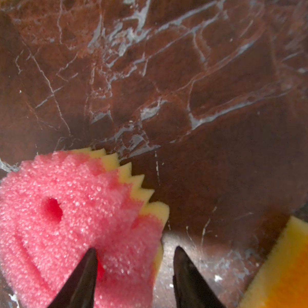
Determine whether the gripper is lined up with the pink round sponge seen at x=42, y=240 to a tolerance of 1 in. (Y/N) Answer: N
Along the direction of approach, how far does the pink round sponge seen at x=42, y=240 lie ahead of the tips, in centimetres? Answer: 1 cm more.
